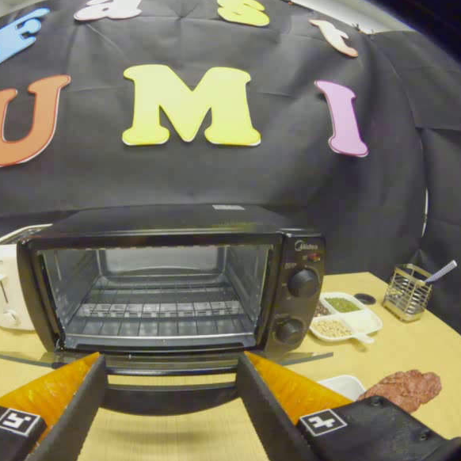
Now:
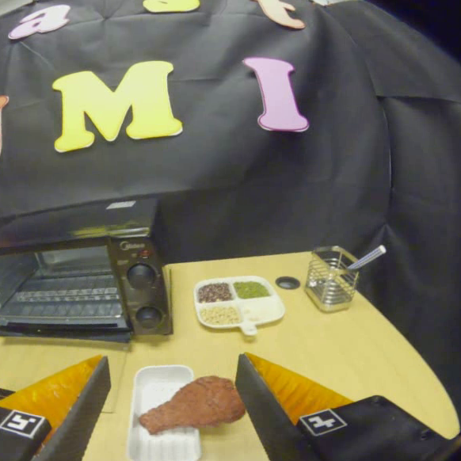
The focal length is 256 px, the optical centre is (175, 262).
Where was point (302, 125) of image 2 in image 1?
[363, 151]
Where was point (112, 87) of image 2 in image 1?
[191, 86]
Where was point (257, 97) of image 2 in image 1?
[327, 119]
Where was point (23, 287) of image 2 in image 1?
[88, 298]
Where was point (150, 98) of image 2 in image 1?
[230, 104]
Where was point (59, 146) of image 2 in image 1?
[127, 138]
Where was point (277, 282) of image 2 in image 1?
[357, 298]
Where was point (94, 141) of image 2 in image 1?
[169, 139]
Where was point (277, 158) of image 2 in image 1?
[339, 181]
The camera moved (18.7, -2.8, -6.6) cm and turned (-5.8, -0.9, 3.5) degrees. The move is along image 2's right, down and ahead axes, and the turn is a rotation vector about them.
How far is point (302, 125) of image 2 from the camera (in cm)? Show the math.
In image 1: (363, 151)
Lens distortion: too large to triangulate
Depth by eye ≈ 55.5 cm
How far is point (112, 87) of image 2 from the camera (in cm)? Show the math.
In image 1: (191, 86)
Lens distortion: too large to triangulate
Depth by eye ≈ 52.0 cm
